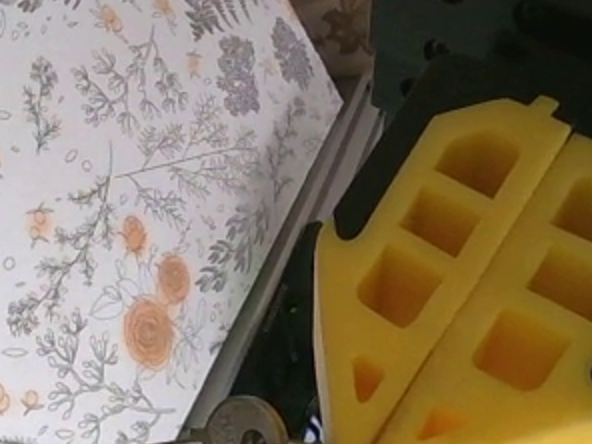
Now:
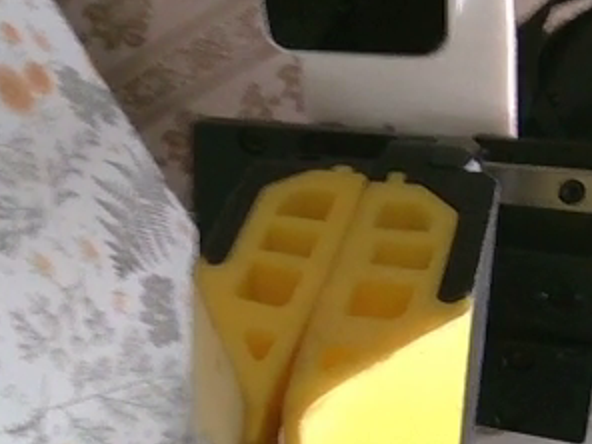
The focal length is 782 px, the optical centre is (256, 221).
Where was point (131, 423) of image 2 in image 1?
[202, 195]
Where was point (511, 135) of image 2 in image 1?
moved
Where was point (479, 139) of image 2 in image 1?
moved
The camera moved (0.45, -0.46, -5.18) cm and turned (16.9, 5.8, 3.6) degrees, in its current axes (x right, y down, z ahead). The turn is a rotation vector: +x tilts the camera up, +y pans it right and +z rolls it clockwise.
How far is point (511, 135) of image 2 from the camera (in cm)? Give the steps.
Same point in image 1: it moved, so can't triangulate
Estimated depth ≈ 18.8 cm
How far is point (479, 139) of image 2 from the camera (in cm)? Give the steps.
Same point in image 1: it moved, so can't triangulate
Estimated depth ≈ 18.6 cm
